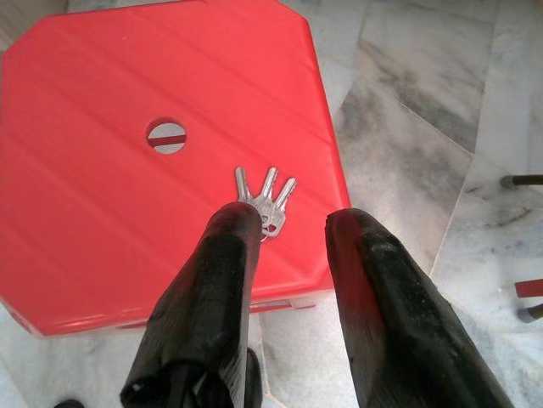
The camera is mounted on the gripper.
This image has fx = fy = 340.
<question>For this image, determine the depth of pixel (497, 144). Give it in cm. Answer in JSON.</question>
<answer>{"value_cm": 76.4}</answer>
<question>For this image, determine the depth of pixel (527, 311). Give it in cm. Answer in JSON.</question>
<answer>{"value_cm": 64.9}</answer>
<question>For this image, determine the depth of pixel (321, 18). Give it in cm. Answer in JSON.</question>
<answer>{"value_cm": 86.0}</answer>
<question>For this image, determine the depth of pixel (140, 100). Give it in cm. Answer in JSON.</question>
<answer>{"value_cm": 27.9}</answer>
<question>For this image, determine the depth of pixel (344, 62). Give it in cm. Answer in JSON.</question>
<answer>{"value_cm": 82.3}</answer>
<question>For this image, determine the depth of pixel (467, 140). Give it in cm. Answer in JSON.</question>
<answer>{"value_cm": 76.5}</answer>
<question>How far from the camera would you say pixel (375, 96) is, in cm? Answer in JSON.</question>
<answer>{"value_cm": 79.6}</answer>
